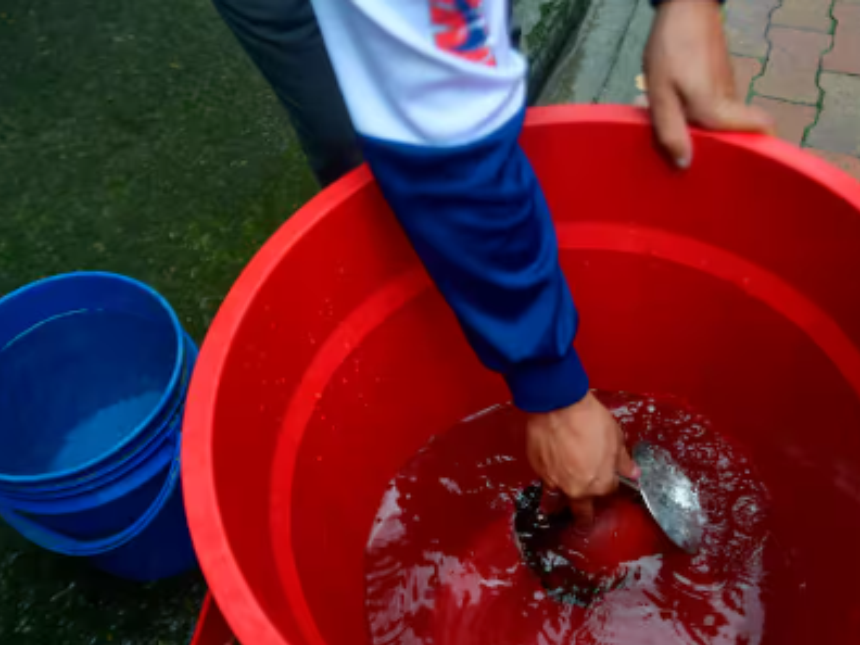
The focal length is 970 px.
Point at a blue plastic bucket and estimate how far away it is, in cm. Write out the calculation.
Pixel: (72, 411)
Opposite edges: (31, 285), (122, 574)
Apparent size = sqrt((122 - 31)^2 + (574 - 285)^2) = 303 px
Actual size: about 36.9 cm
Distance from the camera = focal length * actual size / apparent size = 970 * 36.9 / 303 = 118.1 cm
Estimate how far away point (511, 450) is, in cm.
130.4
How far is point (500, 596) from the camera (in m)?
1.190
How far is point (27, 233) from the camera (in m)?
1.613
